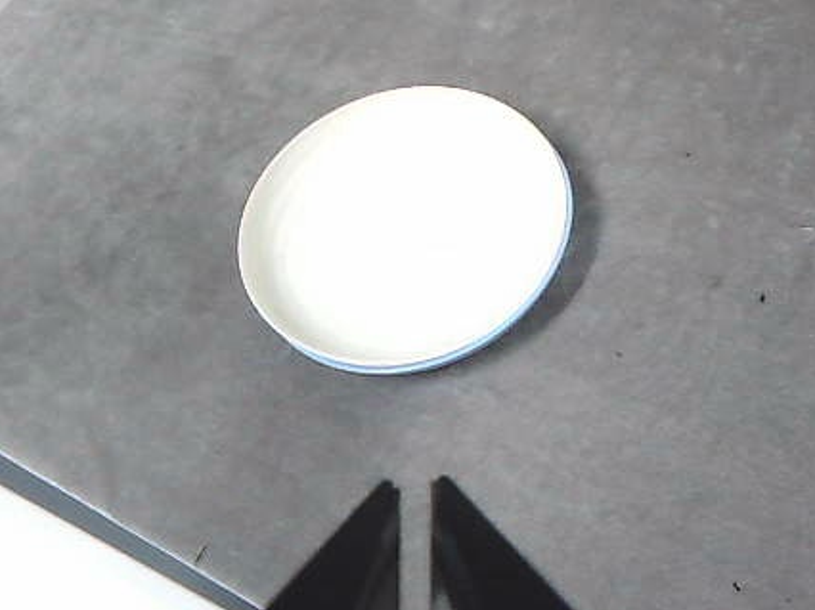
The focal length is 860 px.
> Is the width of the blue plate at column 559, row 238 too great for fingers that open to 300 mm? True or false?
false
> Toward which side of the frame must the blue plate at column 559, row 238 be moved to get to the white plate at column 400, row 224? Say left or right.
left
> Estimate the width of the white plate at column 400, row 224: is it below 500 mm? True or false?
true
